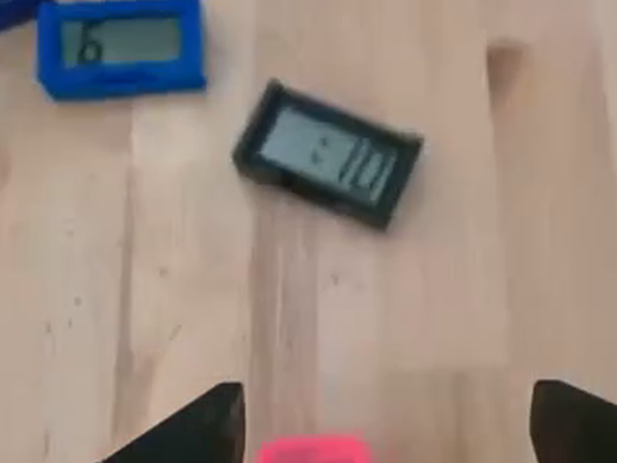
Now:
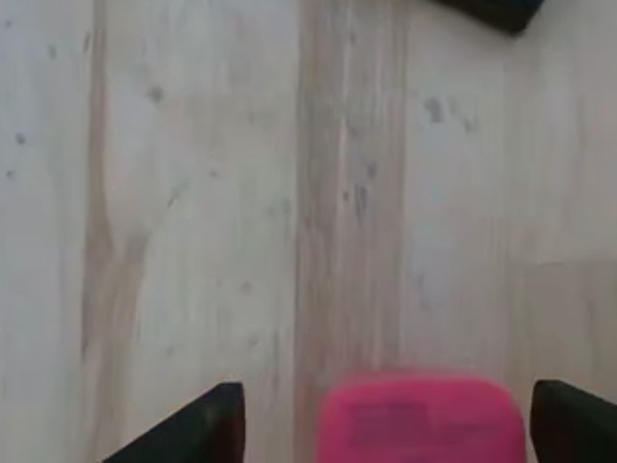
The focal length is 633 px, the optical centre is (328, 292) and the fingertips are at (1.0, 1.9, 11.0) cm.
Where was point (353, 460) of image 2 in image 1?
out of view
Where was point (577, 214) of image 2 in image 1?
[424, 340]
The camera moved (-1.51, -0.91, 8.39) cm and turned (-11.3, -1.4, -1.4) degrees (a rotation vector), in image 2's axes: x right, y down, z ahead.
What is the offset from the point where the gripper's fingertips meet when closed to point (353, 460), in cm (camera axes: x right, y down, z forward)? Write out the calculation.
In image 1: out of view, so can't triangulate
Depth ≈ 10.0 cm
Right of the camera = (x - centre x) × depth / focal length = (353 - 328) × 10.0 / 633 = 0.4 cm
Down from the camera = (y - centre y) × depth / focal length = (460 - 292) × 10.0 / 633 = 2.7 cm
From the fingertips = (right, down, depth) - fingertips = (0.4, 2.7, 10.0) - (1.0, 1.9, 11.0) = (-0.6, 0.8, -1.0) cm
Between the fingers? yes
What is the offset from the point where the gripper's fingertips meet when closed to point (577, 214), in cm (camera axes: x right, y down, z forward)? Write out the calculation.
In image 1: (424, 340)
Lens distortion: small
Without the rotation = (424, 340) rotated by (11.3, 1.4, 1.4) degrees = (441, 217)
Shift in x = 441 - 577 = -136 px
Pixels from centre = 441 - 328 = 113 px
Depth = (focal length × move right - pixels from centre × move ahead) / shift = (633 × (-1.51) - 113 × 8.39) / (-136) = (-955.83 - 948.07) / (-136) = -1903.9 / (-136) = 14.0 cm
Right of the camera = (x - centre x) × depth / focal length = (577 - 328) × 14.0 / 633 = 5.5 cm
Down from the camera = (y - centre y) × depth / focal length = (214 - 292) × 14.0 / 633 = -1.7 cm
From the fingertips = (right, down, depth) - fingertips = (5.5, -1.7, 14.0) - (1.0, 1.9, 11.0) = (4.5, -3.6, 3.0) cm
Between the fingers? no
